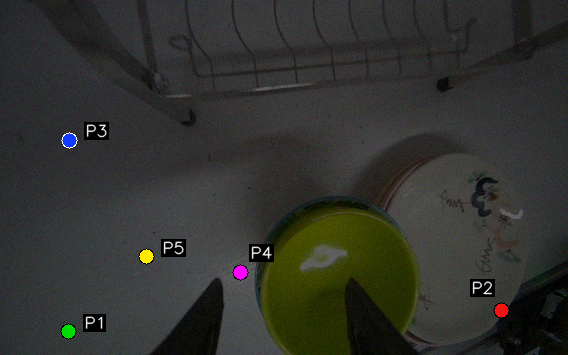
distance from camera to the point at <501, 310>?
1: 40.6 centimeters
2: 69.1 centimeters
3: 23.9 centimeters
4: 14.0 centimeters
3
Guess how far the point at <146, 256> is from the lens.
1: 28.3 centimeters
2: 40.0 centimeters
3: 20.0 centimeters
3
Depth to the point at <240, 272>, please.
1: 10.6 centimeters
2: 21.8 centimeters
2
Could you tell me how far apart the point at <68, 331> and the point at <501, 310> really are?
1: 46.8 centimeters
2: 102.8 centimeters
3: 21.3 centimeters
1
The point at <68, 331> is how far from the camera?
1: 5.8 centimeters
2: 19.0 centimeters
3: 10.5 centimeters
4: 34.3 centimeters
2
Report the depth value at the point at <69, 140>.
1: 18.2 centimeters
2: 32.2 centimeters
1
